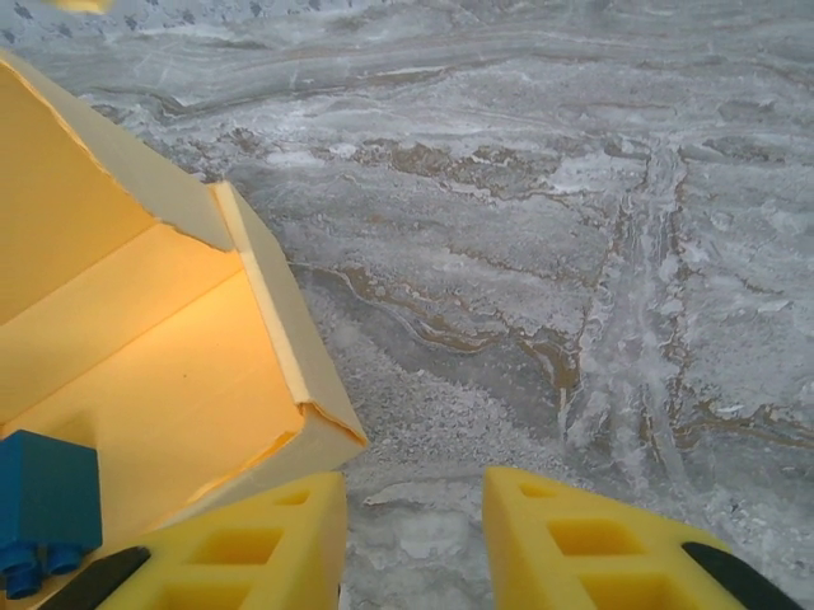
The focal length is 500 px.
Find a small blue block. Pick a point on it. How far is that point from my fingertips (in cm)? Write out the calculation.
Where the fingertips would meet: pixel (414, 493), depth ≈ 9.3 cm
Small blue block: pixel (45, 507), depth ≈ 16.0 cm
Forward = object depth − fingertip depth = 16.0 − 9.3 = 6.7 cm
Right of the fingertips ≈ -11.9 cm
Down from the fingertips ≈ 3.0 cm
Total distance = √(forward² + right² + down²) = √(6.7² + (-11.9)² + 3.0²) = 14.0 cm
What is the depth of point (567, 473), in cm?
18.4
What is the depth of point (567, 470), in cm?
18.5
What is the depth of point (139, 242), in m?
0.190
